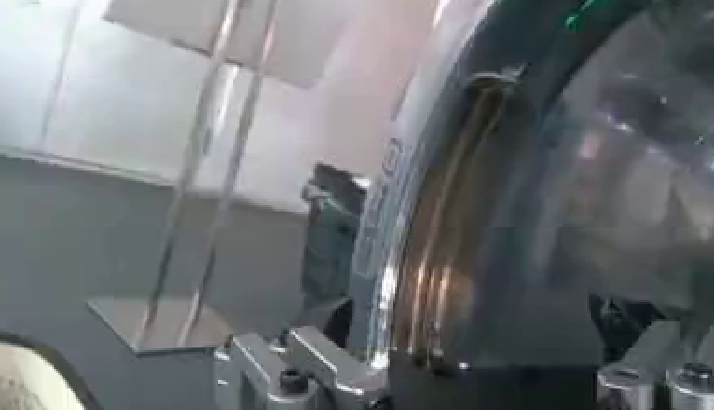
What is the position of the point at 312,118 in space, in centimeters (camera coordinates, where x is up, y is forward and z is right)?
(48.7, 350.3, -23.8)

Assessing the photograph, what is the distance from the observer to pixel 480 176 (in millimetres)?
357

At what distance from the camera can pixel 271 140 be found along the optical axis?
11.282ft

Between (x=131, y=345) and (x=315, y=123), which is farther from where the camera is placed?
(x=315, y=123)

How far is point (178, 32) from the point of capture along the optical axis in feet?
4.854

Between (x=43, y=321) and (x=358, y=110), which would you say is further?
(x=358, y=110)

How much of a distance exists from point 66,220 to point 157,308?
2.626ft

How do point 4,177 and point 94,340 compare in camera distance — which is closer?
point 94,340

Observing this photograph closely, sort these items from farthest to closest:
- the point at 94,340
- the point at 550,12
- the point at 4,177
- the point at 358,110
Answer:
the point at 358,110 → the point at 4,177 → the point at 94,340 → the point at 550,12

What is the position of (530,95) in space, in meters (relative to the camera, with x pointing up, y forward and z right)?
(0.062, 0.337, 0.098)

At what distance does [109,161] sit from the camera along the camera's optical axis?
3297 millimetres

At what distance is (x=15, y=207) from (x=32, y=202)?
0.142 meters

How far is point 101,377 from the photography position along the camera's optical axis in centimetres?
125.4

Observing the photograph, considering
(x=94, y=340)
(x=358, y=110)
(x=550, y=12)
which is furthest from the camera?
(x=358, y=110)

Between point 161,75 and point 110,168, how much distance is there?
533 mm

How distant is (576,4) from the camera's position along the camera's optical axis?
0.304 metres

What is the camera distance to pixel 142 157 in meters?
3.361

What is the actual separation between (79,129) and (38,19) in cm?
53.3

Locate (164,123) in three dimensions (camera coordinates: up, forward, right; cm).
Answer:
(42.8, 336.9, -98.3)

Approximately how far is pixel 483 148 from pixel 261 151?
3.140m

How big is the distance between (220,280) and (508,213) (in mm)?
1722

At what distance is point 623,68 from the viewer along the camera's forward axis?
0.316 metres

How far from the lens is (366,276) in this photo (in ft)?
1.260
